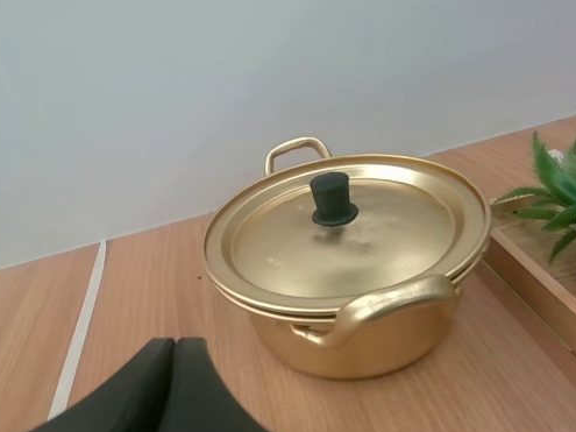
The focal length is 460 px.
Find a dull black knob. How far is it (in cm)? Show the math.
Location: (334, 199)
Endpoints: (332, 172), (335, 227)
Apparent size = sqrt((335 - 332)**2 + (227 - 172)**2) = 55 px
Real size ~ 3.2 cm
Distance = focal length * real size / apparent size = 460 * 3.2 / 55 = 26.8 cm
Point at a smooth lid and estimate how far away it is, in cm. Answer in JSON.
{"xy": [388, 232], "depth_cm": 25.3}
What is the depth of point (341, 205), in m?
0.265
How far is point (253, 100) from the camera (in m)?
0.429
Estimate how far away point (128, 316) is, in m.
0.376
